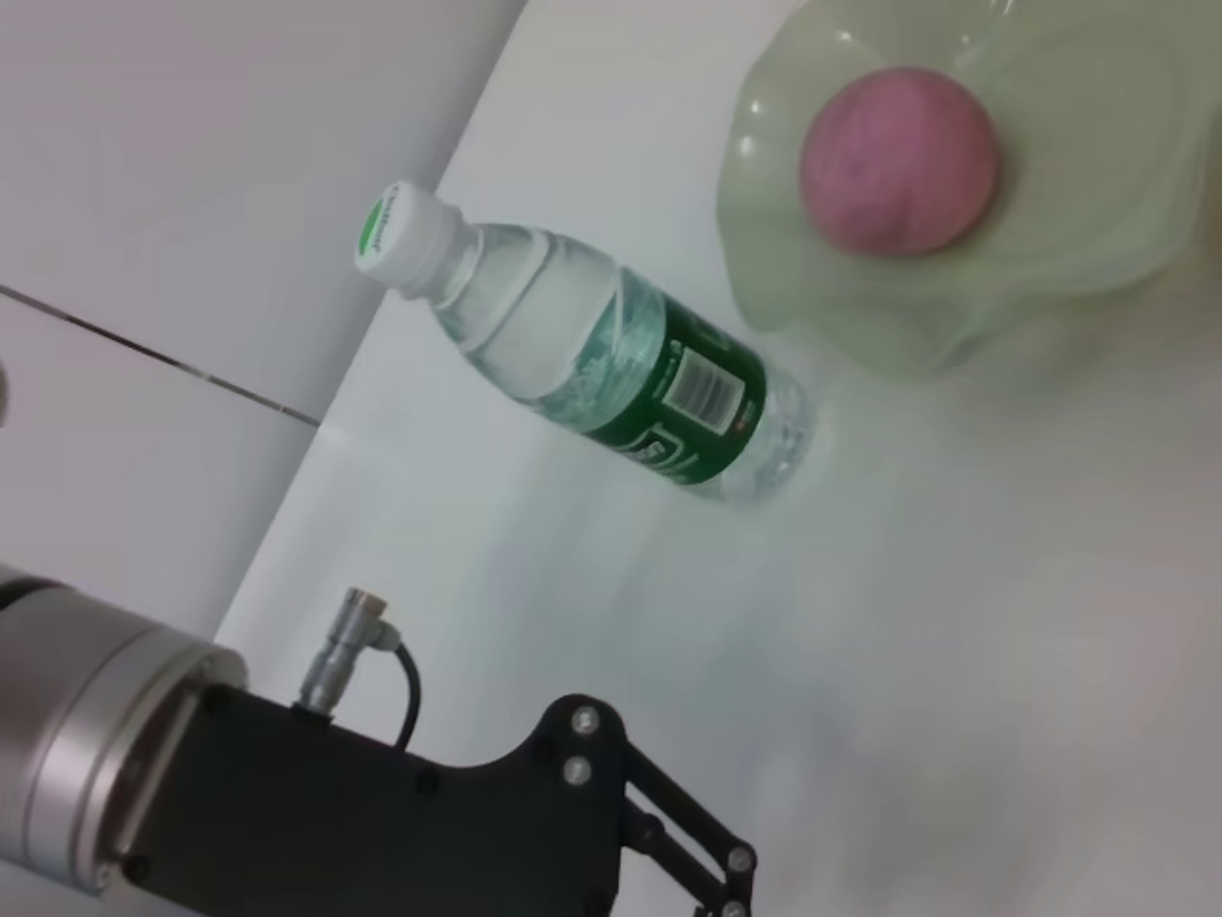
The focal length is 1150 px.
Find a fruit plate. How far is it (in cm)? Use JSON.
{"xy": [1070, 249], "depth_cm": 38.1}
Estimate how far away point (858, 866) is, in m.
0.354
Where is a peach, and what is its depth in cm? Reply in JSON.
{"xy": [896, 159], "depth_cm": 38.5}
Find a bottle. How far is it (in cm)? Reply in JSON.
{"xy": [583, 365], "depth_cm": 38.1}
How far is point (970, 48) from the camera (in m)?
0.442
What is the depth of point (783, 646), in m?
0.408
